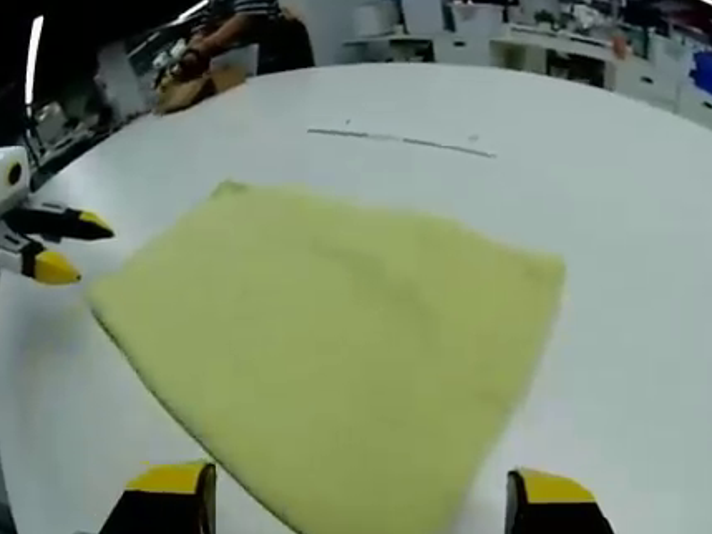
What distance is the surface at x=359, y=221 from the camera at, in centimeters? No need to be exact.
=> About 29 cm.
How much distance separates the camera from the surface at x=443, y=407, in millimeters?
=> I'd estimate 156 mm.
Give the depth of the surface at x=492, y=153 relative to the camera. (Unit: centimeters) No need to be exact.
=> I'd estimate 37 cm.
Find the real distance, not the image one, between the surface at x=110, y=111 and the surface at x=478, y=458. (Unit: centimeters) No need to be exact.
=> I get 558 cm.
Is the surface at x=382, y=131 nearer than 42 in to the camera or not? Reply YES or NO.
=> YES.
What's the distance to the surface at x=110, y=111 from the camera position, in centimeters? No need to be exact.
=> 376 cm or so.
